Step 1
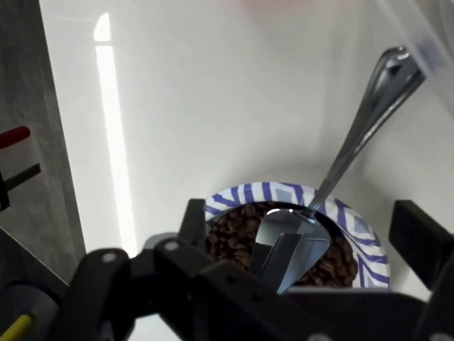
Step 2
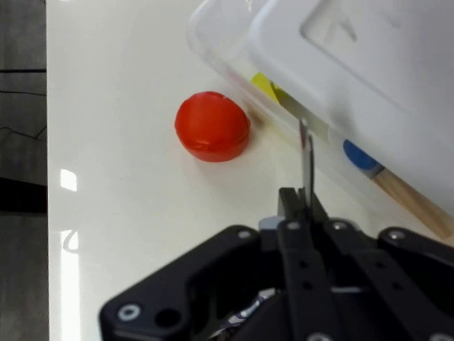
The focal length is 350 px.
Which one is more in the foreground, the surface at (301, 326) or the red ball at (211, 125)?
the surface at (301, 326)

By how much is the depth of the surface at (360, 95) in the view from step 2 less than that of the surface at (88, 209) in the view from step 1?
12.4 cm

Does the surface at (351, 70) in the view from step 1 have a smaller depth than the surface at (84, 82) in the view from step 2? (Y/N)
Y

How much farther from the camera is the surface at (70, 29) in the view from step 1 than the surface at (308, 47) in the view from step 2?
6.2 cm

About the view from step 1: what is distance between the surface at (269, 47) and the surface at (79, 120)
14.9 cm

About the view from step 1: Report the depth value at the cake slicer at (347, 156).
17.0 cm

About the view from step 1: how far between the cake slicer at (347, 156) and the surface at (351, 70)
6.9 cm

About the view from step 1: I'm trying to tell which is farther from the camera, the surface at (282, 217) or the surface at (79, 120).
the surface at (79, 120)

